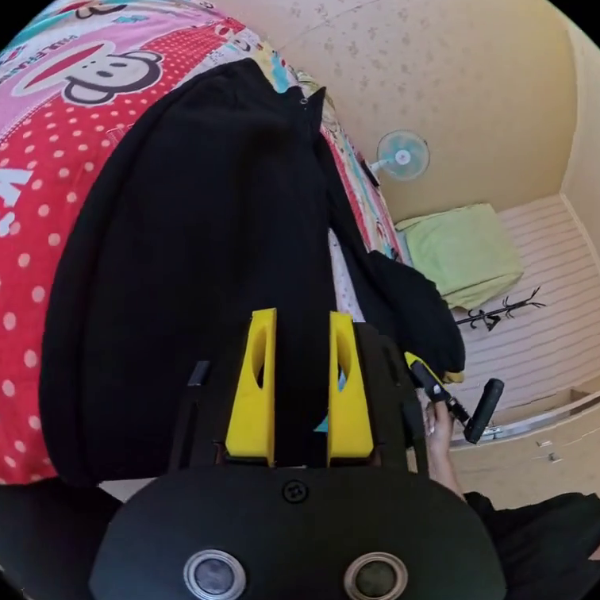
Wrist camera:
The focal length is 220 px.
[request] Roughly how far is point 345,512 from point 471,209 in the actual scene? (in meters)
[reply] 2.926
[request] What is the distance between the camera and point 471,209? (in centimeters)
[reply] 196.6
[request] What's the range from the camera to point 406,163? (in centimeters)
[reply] 133.3
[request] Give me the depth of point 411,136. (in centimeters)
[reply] 119.2
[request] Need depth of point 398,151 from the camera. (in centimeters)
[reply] 130.9
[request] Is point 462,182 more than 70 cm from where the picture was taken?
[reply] Yep.
